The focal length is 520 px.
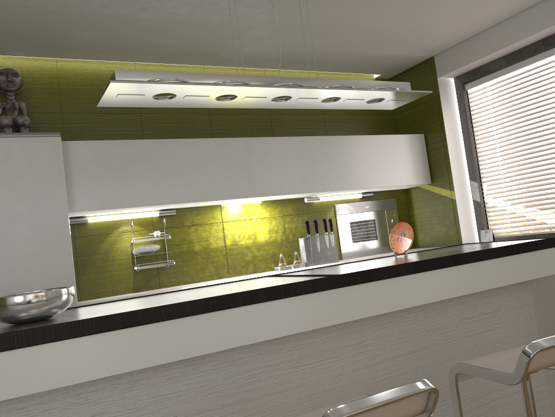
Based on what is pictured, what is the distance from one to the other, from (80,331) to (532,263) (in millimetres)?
2242

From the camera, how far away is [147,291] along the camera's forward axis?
11.5ft

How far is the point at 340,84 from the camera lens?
2654 mm

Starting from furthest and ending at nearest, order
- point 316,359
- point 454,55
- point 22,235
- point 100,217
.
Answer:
point 454,55
point 100,217
point 22,235
point 316,359

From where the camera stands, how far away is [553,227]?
12.4ft

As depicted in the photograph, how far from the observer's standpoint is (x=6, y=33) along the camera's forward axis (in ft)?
9.75

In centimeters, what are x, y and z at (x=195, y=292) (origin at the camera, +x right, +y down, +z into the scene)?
(-35, 36, 226)

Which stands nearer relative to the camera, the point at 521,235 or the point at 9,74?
the point at 9,74

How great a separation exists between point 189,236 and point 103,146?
0.91 m

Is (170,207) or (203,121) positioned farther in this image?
(203,121)

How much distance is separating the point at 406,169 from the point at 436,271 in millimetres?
2076

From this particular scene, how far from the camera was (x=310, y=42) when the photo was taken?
3710 millimetres

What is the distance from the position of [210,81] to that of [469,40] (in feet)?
8.50

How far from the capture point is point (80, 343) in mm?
1686

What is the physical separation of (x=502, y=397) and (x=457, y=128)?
91.9 inches

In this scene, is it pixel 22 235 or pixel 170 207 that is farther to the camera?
pixel 170 207

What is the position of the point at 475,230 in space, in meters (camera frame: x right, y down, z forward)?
(1.65, 0.18, 4.36)

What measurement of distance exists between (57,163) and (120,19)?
89 centimetres

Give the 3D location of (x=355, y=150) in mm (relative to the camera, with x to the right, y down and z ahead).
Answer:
(617, -458, 4157)

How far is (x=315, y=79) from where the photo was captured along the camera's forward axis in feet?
8.48

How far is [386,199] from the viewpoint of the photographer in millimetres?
5036

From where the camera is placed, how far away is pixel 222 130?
4.00 m

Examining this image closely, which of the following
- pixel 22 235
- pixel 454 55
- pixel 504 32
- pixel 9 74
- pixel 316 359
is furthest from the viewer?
pixel 454 55
